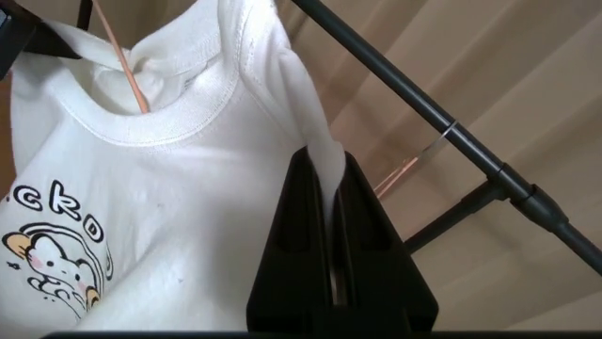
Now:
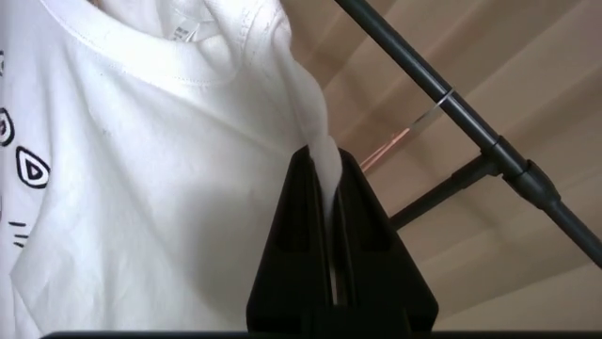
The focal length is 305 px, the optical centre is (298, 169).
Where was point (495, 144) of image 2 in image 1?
[499, 171]
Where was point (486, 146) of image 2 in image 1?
[491, 172]
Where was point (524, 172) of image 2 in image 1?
[530, 197]
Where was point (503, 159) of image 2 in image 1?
[509, 184]
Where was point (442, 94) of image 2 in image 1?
[446, 126]
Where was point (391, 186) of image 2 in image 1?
[407, 210]
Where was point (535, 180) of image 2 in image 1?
[541, 204]
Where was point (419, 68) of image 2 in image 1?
[423, 102]
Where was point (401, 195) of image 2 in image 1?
[416, 218]
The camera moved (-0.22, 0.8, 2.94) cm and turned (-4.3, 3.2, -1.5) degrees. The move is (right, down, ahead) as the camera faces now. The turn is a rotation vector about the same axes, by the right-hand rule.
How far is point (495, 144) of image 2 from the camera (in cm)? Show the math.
In image 1: (499, 171)
Lens distortion: small
With the camera's turn undone = (499, 171) rotated by (4.3, -3.2, 1.5) degrees = (476, 153)
Parallax in x = 476 - 495 = -19 px
Pixels from centre = 476 - 298 = 178 px
Depth = (focal length × move right - pixels from centre × move ahead) / parallax = (305 × (-0.22) - 178 × 2.94) / (-19) = (-67.1 - 523.32) / (-19) = -590.42 / (-19) = 31.1 cm
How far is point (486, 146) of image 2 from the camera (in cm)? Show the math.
In image 1: (491, 172)
Lens distortion: small
With the camera's turn undone = (491, 172) rotated by (4.3, -3.2, 1.5) degrees = (468, 154)
Parallax in x = 468 - 486 = -18 px
Pixels from centre = 468 - 298 = 170 px
Depth = (focal length × move right - pixels from centre × move ahead) / parallax = (305 × (-0.22) - 170 × 2.94) / (-18) = (-67.1 - 499.8) / (-18) = -566.9 / (-18) = 31.5 cm
